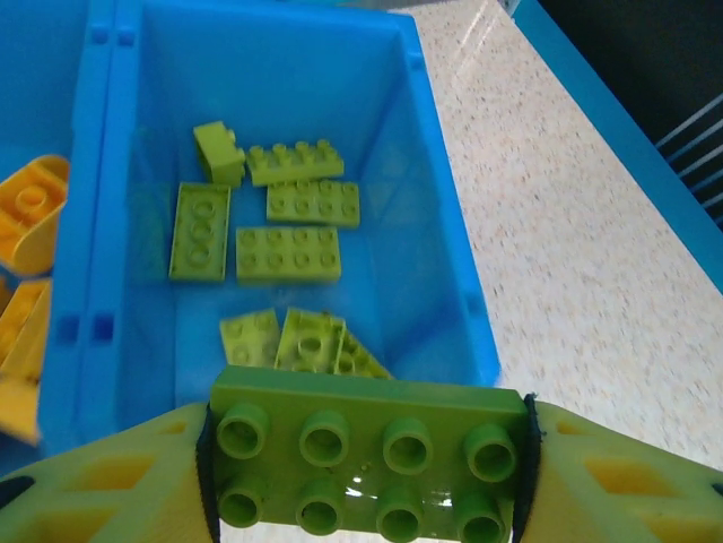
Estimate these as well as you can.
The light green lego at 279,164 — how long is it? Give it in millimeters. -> About 60 millimeters
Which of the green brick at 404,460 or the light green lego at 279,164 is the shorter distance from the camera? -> The green brick
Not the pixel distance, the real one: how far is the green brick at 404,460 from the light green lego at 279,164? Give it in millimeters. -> About 241 millimeters
